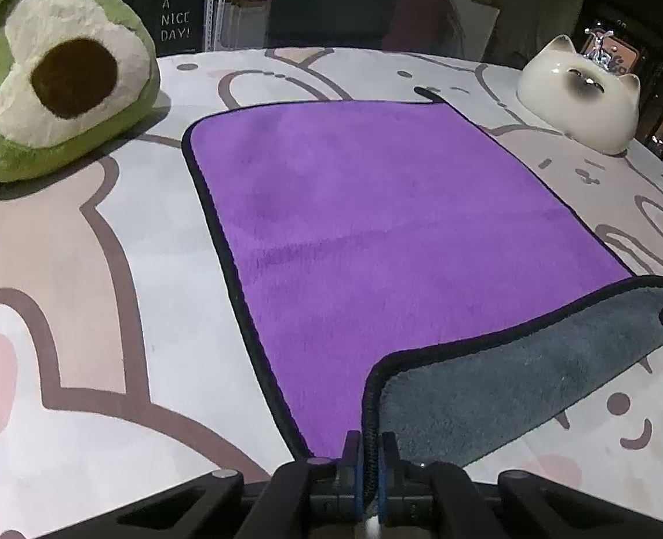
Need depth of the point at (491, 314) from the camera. Around 235 mm.
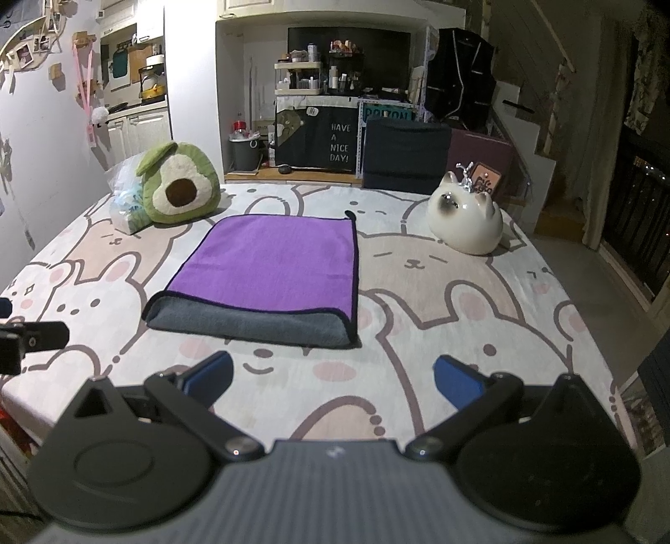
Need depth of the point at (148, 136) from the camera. Around 2069 mm.
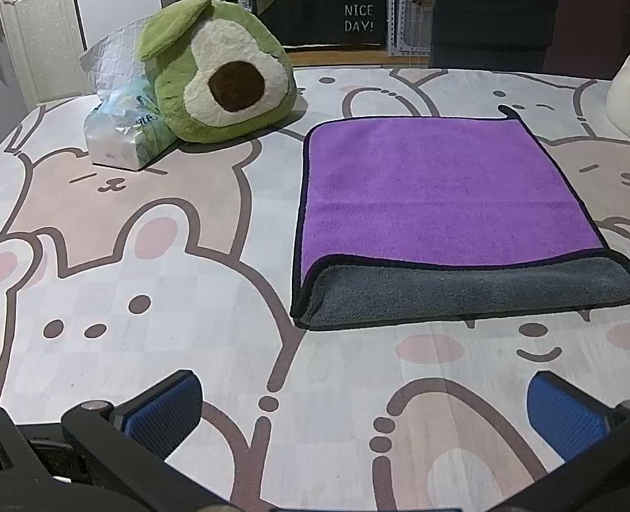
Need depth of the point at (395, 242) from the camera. Around 438 mm.
